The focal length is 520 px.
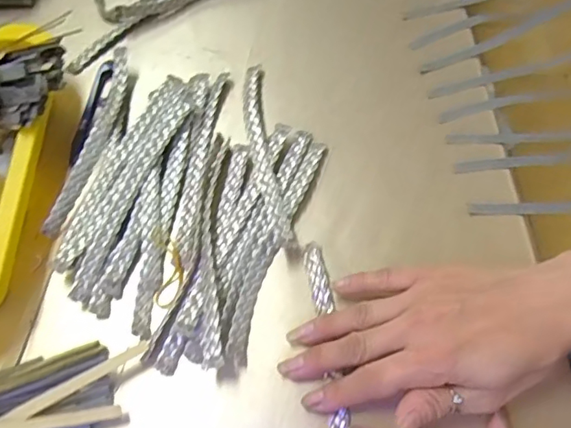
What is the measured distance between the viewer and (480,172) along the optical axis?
0.387 metres

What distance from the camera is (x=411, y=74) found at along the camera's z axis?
1.417 ft

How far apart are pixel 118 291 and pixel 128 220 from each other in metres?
0.051

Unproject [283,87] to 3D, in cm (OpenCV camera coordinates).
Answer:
(-0.2, -10.4, 42.7)

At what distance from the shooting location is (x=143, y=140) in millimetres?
395

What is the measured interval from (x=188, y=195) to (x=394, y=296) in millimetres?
165

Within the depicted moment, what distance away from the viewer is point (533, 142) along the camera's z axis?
0.392m

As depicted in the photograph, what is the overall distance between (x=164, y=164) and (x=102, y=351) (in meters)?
0.141

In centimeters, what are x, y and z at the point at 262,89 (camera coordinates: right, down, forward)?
(-1.9, -10.2, 42.6)

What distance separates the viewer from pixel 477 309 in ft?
0.939

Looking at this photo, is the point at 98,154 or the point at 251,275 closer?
the point at 251,275

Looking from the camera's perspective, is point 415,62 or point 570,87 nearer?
point 415,62

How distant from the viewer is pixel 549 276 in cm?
29.1

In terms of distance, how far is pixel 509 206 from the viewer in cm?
37.1

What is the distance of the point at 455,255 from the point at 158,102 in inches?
9.94

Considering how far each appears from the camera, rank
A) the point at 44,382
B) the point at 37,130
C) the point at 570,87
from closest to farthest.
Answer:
1. the point at 44,382
2. the point at 37,130
3. the point at 570,87

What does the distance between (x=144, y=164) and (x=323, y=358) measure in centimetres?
19.0

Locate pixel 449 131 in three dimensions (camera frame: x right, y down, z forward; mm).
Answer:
(126, -63, 400)

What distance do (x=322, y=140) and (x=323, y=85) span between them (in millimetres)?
59

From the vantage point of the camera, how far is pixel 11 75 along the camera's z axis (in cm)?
35.3

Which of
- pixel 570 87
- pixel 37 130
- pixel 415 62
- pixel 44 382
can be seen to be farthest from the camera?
pixel 570 87

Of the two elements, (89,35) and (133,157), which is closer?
(133,157)

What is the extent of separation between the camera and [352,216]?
373 millimetres
